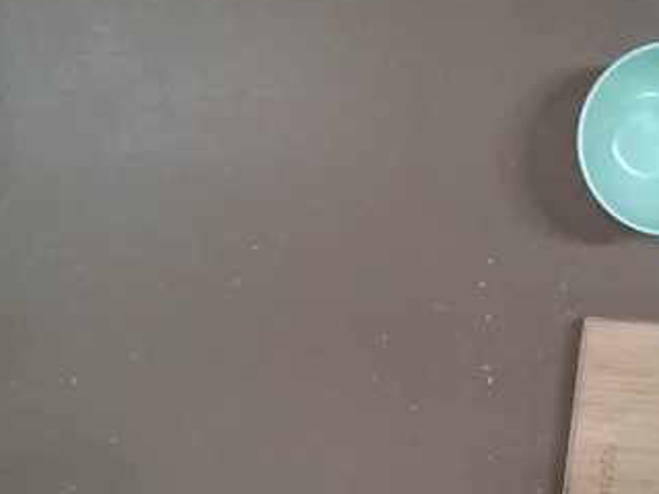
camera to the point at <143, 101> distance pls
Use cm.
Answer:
57.0
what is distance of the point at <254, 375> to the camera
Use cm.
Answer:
57.2
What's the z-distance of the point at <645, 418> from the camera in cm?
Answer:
52.7
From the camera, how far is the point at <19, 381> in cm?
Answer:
59.2
